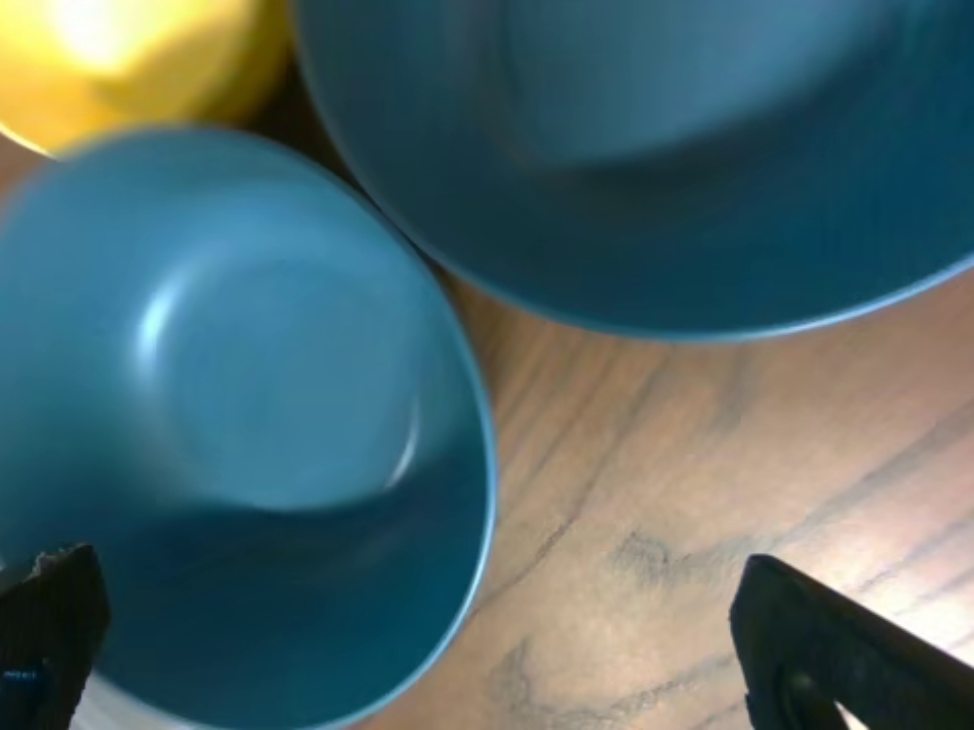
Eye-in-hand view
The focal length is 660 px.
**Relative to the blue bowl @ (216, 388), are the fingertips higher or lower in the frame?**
lower

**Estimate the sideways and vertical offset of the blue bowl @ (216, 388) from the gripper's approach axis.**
left by 2.9 in and down by 1.6 in

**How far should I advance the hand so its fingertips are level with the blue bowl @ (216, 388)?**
around 5.8 in

